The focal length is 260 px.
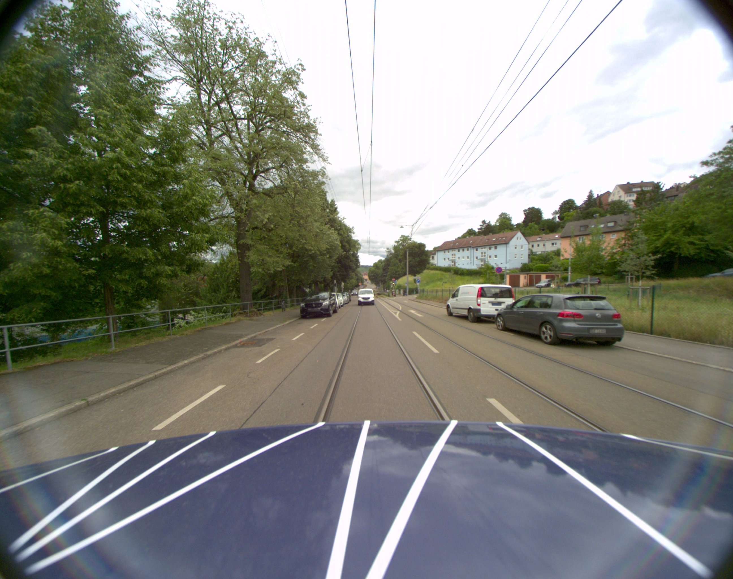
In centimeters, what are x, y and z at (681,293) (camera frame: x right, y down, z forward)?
(3491, 7, 2866)

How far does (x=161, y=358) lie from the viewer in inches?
270

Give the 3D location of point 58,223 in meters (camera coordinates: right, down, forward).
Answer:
(-6.66, -1.48, 5.53)

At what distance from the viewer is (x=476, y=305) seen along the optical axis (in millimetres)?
11890

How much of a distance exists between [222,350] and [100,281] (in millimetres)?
4582

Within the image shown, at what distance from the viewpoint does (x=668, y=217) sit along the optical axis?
3679cm

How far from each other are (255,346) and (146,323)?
18570 millimetres

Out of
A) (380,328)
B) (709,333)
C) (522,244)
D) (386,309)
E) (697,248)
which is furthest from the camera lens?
(522,244)

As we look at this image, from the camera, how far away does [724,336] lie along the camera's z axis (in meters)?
6.54

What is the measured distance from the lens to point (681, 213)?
34061 mm

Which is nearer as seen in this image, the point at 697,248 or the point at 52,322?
the point at 52,322

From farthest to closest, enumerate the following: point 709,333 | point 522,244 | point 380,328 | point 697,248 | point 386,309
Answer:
point 522,244 → point 697,248 → point 386,309 → point 380,328 → point 709,333

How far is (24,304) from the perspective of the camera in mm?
6429

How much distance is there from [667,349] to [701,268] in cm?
4859

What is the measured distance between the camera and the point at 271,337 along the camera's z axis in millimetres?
10273

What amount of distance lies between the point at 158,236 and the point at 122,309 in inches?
114

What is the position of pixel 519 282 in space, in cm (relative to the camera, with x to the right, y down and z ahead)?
(3216, -211, 5461)

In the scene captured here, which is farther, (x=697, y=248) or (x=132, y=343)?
(x=697, y=248)

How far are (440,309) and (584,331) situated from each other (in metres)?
16.1

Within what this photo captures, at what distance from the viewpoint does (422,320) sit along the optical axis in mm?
14269

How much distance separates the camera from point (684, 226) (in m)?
33.0

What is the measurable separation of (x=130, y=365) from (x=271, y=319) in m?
9.28

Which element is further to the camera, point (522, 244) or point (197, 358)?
point (522, 244)
